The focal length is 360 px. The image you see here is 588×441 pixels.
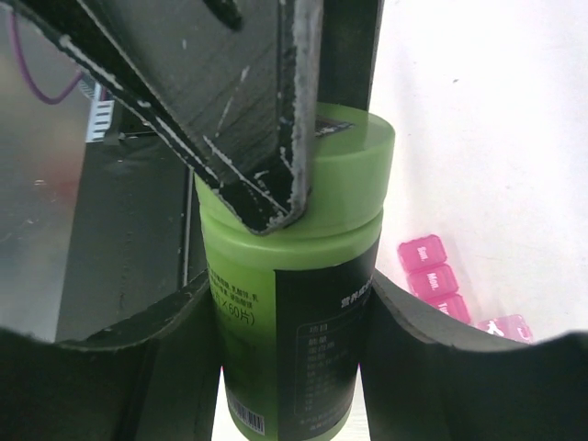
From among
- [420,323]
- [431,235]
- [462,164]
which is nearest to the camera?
[420,323]

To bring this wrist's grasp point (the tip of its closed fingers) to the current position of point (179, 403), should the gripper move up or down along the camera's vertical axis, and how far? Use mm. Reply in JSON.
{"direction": "down", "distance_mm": 23}

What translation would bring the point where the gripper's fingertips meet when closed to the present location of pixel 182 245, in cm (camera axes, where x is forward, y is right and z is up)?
(23.2, -11.9, -0.4)

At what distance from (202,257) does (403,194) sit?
22.1 cm

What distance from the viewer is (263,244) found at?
0.08 metres

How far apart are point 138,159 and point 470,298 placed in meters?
0.39

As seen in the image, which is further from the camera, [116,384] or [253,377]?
[253,377]

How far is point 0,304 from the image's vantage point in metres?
0.38

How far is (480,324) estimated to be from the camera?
32.1cm

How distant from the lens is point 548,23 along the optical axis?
0.41 meters

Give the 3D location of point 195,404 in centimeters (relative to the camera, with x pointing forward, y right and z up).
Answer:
(9.4, -2.6, -4.7)

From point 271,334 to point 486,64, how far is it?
0.43m

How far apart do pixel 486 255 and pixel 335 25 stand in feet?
1.04

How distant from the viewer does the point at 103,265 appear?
38.0 cm

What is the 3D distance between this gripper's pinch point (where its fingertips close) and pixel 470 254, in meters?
0.26

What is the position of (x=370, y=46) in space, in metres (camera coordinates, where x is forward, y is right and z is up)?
(0.096, 0.020, 0.048)

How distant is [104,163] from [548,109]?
1.633 feet

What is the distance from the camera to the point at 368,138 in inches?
3.26

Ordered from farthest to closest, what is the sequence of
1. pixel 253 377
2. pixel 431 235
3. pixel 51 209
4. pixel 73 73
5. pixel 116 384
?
pixel 73 73 → pixel 51 209 → pixel 431 235 → pixel 253 377 → pixel 116 384

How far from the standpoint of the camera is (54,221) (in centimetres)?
40.1

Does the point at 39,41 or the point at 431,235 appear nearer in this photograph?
the point at 431,235

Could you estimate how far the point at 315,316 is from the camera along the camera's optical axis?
0.310 ft

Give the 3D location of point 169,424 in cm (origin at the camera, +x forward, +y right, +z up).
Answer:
(7.7, -2.7, -4.3)

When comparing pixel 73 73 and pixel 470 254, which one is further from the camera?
pixel 73 73

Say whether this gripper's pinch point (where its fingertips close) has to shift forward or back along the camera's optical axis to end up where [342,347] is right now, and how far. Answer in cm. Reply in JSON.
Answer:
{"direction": "back", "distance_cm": 4.3}

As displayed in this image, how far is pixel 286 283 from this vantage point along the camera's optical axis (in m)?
0.09

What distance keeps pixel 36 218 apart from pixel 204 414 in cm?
40.8
